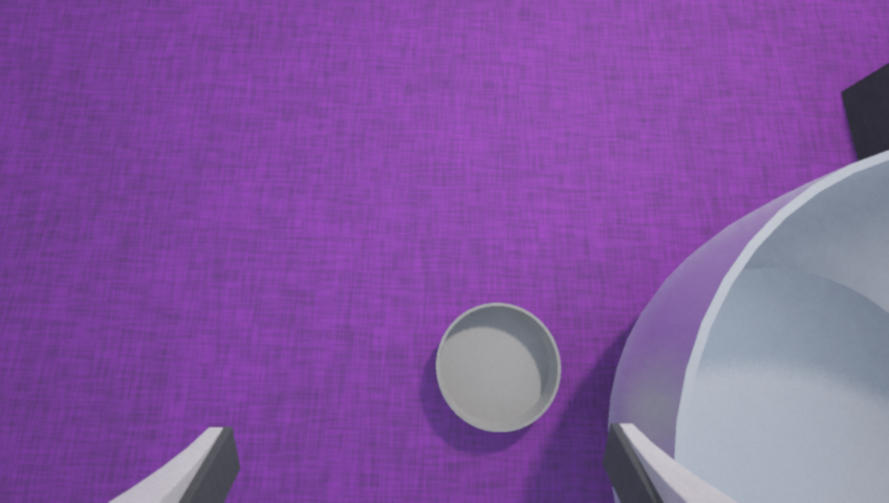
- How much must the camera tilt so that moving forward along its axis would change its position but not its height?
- 78°
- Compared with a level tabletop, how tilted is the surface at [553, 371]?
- 84°
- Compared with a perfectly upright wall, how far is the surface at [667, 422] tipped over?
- 0°
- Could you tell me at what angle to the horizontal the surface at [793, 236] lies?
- 66°
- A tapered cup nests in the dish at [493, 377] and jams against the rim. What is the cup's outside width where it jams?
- 55 mm
